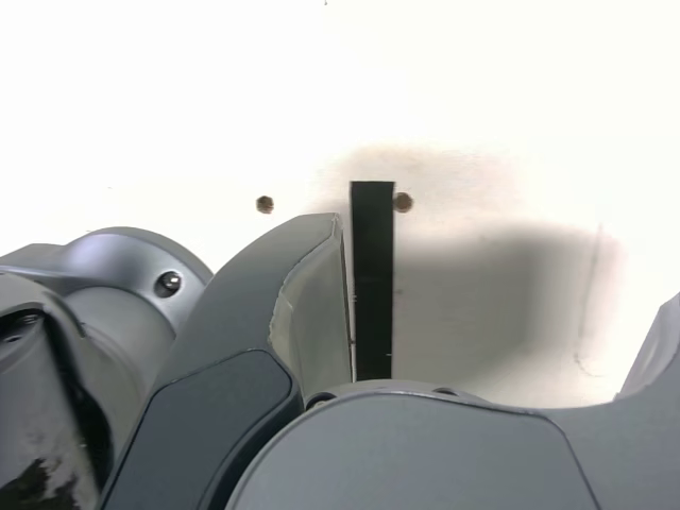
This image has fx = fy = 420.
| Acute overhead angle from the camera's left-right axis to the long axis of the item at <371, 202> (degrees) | 88 |
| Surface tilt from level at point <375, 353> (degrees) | 0 |
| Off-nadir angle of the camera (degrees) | 23 |
